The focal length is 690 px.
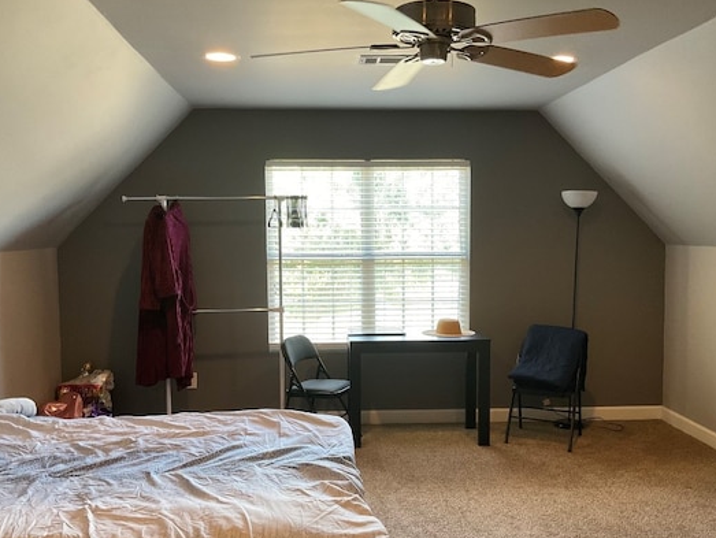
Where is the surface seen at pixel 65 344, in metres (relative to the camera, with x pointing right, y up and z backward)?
(-2.12, -0.54, -5.00)

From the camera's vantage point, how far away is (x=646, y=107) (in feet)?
12.9

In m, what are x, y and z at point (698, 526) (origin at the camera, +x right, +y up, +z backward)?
(1.66, -1.25, -3.32)

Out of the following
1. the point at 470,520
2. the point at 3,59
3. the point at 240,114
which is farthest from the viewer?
the point at 240,114

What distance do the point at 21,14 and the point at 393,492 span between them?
9.41 feet

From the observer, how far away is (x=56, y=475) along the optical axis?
8.27 ft

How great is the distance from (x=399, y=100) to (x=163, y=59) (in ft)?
5.55

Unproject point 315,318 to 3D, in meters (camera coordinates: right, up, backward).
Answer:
(-0.32, -0.37, -5.23)

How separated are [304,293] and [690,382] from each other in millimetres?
2864

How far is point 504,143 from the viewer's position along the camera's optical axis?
5.19 metres

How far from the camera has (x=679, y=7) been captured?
9.29 ft

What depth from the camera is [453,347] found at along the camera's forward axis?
4.69 meters

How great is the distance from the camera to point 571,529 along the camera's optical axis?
3303 mm

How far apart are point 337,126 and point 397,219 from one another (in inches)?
32.2

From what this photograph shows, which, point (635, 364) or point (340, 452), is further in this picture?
point (635, 364)

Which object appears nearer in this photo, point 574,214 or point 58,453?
point 58,453

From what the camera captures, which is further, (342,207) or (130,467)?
(342,207)

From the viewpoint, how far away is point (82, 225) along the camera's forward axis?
4.97 metres

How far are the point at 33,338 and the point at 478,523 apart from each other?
9.88ft

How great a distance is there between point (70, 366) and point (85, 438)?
7.56 feet

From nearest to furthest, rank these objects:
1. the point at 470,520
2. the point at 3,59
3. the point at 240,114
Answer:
the point at 3,59
the point at 470,520
the point at 240,114

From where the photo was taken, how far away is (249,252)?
5.11m

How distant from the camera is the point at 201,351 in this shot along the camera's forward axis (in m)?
5.10
